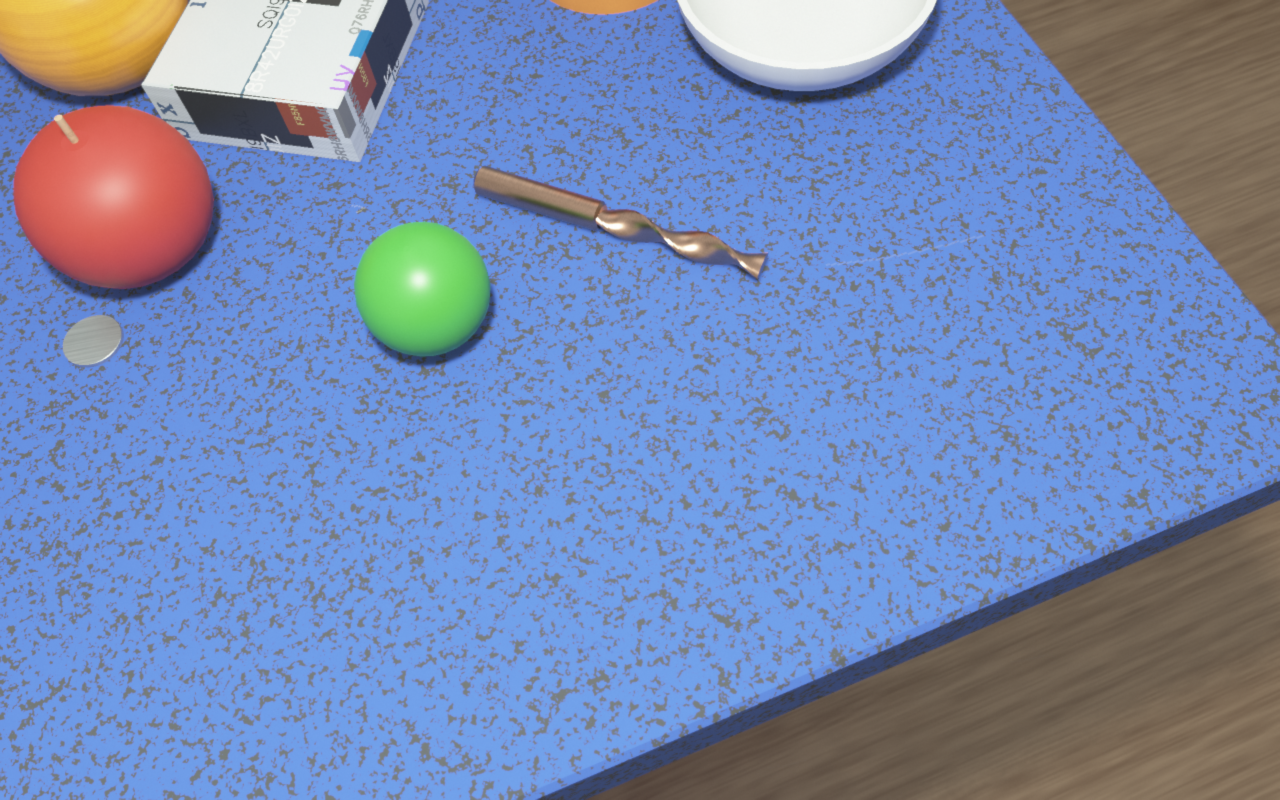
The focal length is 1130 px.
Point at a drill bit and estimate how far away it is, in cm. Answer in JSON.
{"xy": [609, 219], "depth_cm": 38.7}
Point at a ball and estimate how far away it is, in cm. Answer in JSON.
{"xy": [422, 288], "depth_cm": 34.0}
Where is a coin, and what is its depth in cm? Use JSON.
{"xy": [93, 341], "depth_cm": 38.3}
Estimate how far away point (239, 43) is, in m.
0.41
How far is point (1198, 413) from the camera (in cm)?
34.5
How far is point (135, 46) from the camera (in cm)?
40.8
